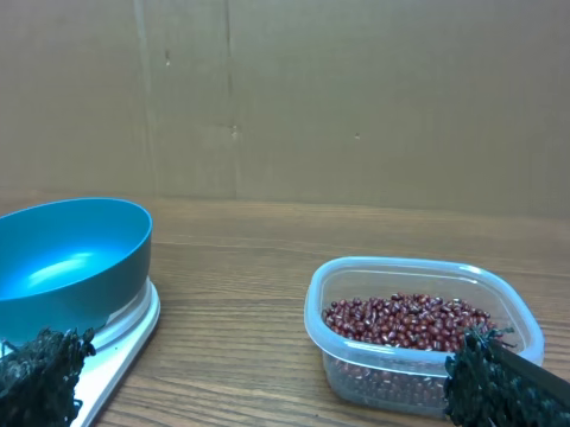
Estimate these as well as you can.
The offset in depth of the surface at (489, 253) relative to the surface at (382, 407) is 8.2in.
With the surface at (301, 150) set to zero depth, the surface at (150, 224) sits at -10.6in.
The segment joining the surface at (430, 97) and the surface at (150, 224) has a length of 16.7in.
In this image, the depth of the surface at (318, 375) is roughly 12.5in.
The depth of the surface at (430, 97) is 21.5in.
